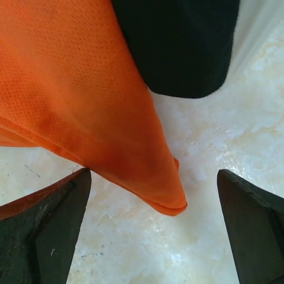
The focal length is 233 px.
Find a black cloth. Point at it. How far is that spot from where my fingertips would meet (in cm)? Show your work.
Where the fingertips would meet: at (154, 175), depth ≈ 14.9 cm
Black cloth: at (175, 47), depth ≈ 7.1 cm
Ahead = object depth − fingertip depth = 7.1 − 14.9 = -7.8 cm
Right of the fingertips ≈ 0.8 cm
Down from the fingertips ≈ -5.0 cm
Straight-line distance = √(ahead² + right² + down²) = √((-7.8)² + 0.8² + (-5.0)²) = 9.3 cm
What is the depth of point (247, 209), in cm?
10.2
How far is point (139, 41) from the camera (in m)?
0.072
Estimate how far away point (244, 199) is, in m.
0.105
